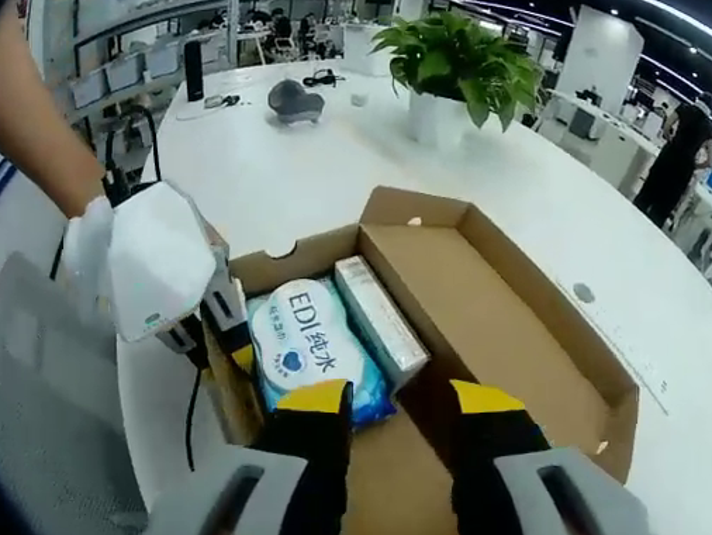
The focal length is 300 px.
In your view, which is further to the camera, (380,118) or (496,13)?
(496,13)

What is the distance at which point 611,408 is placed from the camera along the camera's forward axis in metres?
0.188

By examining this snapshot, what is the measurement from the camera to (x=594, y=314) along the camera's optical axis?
0.317 m

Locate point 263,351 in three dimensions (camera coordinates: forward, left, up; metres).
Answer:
(0.210, 0.070, -0.063)

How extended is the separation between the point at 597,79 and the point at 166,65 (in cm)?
564.2

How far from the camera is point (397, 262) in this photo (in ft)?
0.797

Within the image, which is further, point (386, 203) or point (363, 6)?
point (363, 6)

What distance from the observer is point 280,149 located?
0.543 m

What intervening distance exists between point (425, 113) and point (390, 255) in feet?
1.461

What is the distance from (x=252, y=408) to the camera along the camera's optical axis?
0.714 ft

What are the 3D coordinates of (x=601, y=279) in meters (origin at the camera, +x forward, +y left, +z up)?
(0.364, -0.397, -0.027)

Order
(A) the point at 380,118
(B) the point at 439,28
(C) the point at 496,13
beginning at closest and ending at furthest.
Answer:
1. (B) the point at 439,28
2. (A) the point at 380,118
3. (C) the point at 496,13

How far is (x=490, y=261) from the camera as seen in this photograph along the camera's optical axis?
0.316 m

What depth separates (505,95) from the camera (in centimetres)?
46.8

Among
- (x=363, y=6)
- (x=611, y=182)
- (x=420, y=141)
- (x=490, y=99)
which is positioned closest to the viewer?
(x=490, y=99)

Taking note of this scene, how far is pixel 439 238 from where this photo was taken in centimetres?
31.2

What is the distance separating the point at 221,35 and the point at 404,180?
82.09 inches

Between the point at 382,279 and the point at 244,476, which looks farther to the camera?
the point at 382,279

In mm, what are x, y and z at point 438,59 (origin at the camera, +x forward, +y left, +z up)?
(408, -133, 359)

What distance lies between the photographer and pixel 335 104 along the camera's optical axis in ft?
2.499

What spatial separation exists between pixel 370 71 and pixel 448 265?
1149 millimetres

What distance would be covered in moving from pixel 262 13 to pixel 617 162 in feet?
19.001

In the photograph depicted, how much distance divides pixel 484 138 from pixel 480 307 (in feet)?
2.101
